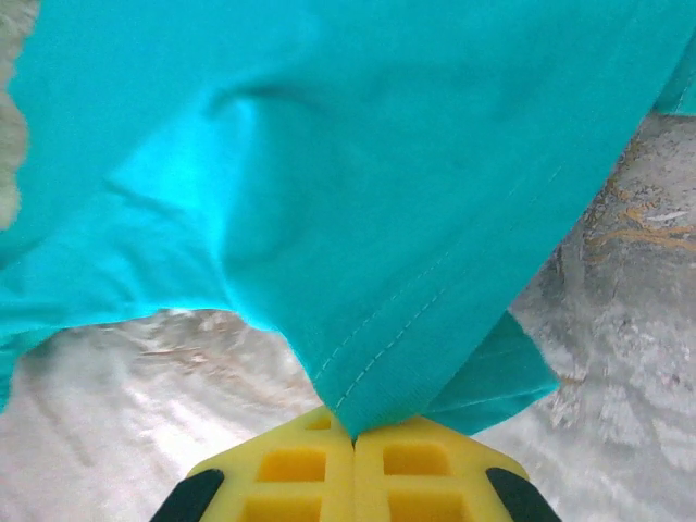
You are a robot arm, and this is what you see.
Tell me if the spot at (157, 21) is nearer to the camera than 50 cm. -> Yep.
From the camera's point of view, is the spot at (594, 408) more than 30 cm away? -> Nope.
What is the Euclidean distance between the spot at (594, 408) and the spot at (157, 21)? Round it. -> 35 cm.
How far from the camera would you say the spot at (258, 424) is? Round it. -> 23 cm.
Would the spot at (574, 52) be farther from the viewpoint than the spot at (353, 156)? -> Nope.
Looking at this photo, what's the depth of the spot at (198, 314)? Round it. -> 26 cm.
How far away does the spot at (161, 400) sit from the point where this was shot? Round it. -> 28 cm.
